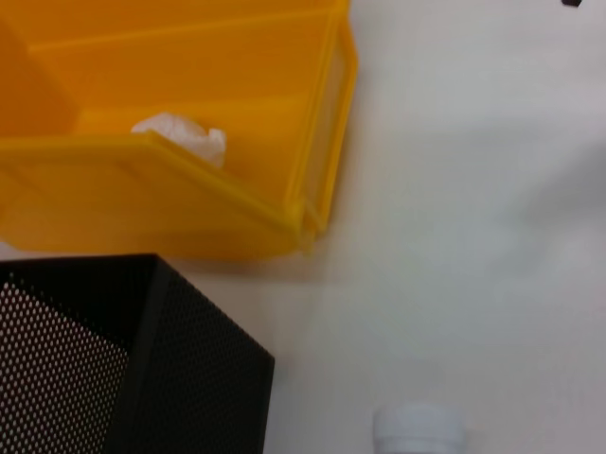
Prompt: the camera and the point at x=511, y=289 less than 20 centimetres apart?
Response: No.

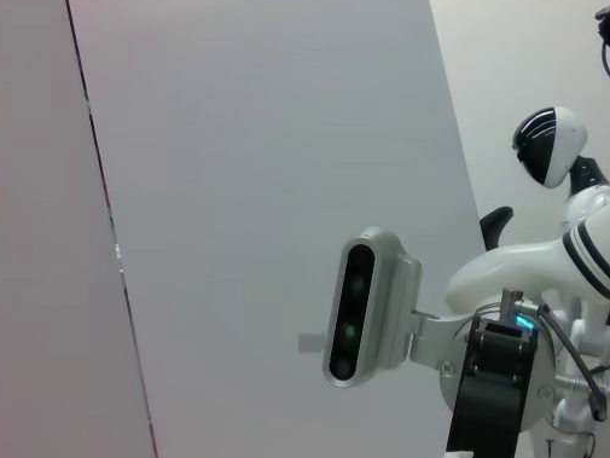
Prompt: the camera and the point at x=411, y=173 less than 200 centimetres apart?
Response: Yes.

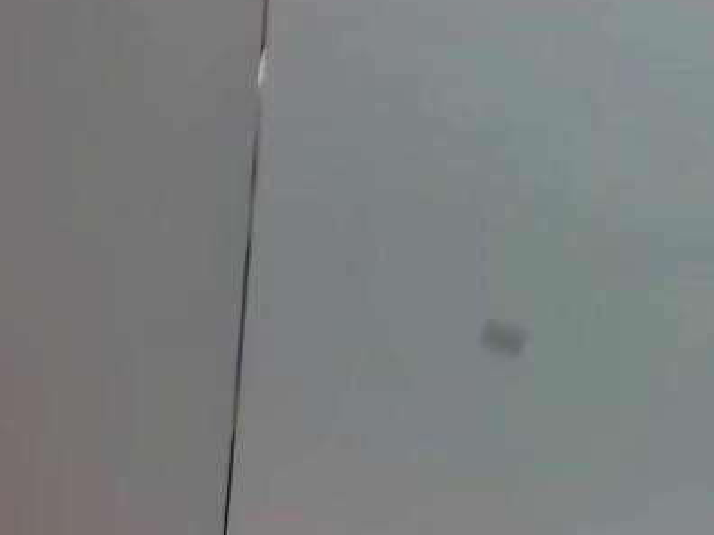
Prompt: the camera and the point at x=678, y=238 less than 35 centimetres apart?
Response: No.

